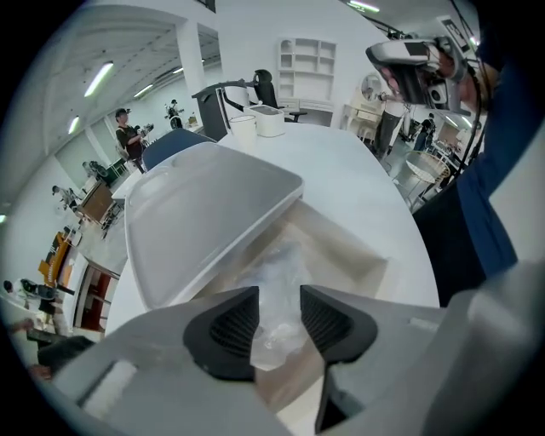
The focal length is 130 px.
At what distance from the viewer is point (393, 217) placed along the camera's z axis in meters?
0.21

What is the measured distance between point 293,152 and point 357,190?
0.701 ft

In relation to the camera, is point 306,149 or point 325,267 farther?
point 306,149

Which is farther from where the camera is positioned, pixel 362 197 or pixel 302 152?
pixel 302 152

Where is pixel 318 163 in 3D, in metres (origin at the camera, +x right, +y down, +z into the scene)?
(0.111, -0.152, 0.314)

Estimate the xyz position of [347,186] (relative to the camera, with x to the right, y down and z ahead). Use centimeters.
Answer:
(15.8, -7.7, 25.9)

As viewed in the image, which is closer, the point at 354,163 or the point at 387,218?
the point at 387,218

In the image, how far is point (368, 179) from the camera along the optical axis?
27.8cm

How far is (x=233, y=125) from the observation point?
0.964 feet

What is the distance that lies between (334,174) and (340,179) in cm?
1.9

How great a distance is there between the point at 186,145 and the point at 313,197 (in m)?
0.66

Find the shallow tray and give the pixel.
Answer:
[362, 255]

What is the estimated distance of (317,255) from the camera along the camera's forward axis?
0.18 meters

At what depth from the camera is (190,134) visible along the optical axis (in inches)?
20.48

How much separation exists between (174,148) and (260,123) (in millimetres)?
416

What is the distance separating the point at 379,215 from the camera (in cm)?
21.1

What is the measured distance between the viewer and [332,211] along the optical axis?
0.22 m

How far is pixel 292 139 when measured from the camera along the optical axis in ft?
1.36
